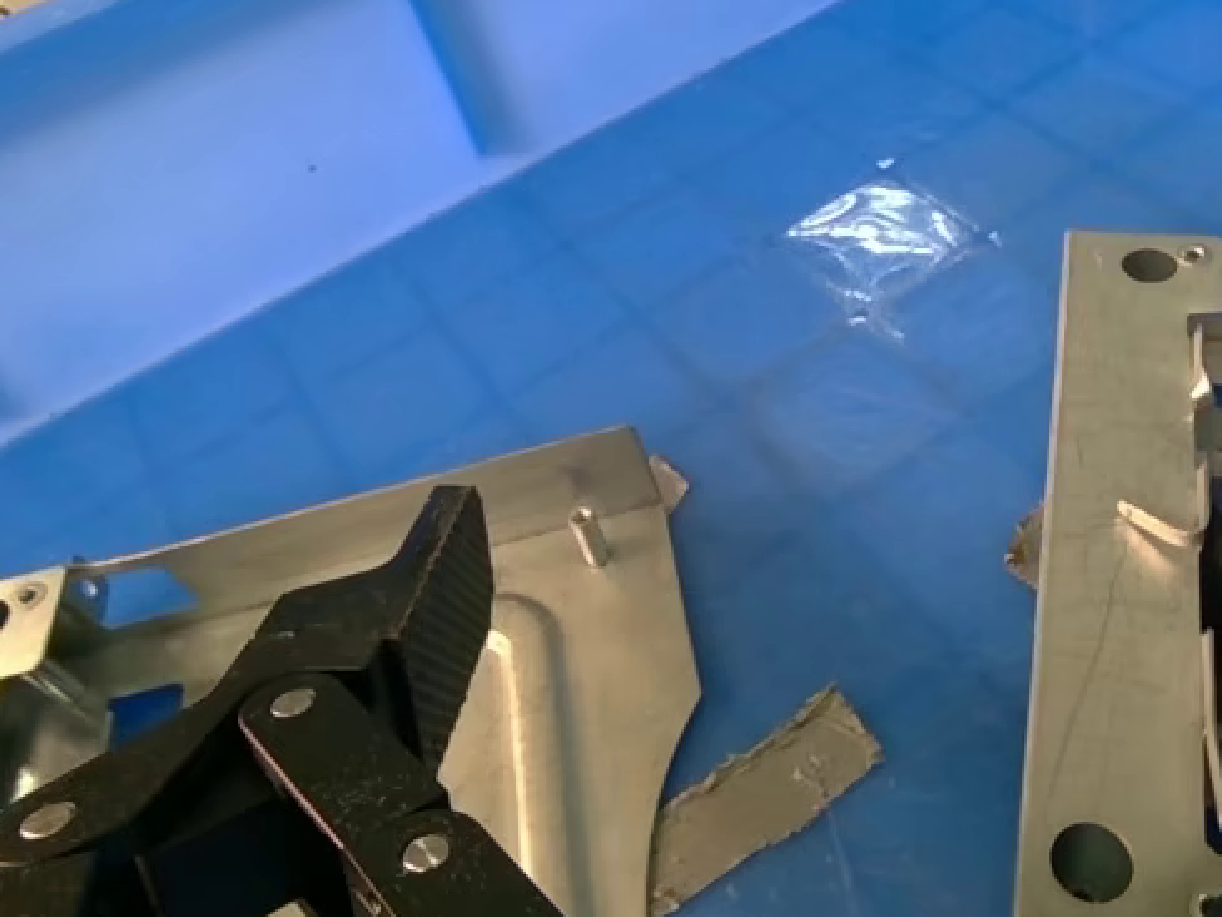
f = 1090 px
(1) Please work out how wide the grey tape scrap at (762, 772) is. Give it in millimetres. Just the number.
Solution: 13
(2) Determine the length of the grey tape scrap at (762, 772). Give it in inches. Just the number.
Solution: 1.4
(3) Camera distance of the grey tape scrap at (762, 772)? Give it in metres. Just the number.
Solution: 0.149
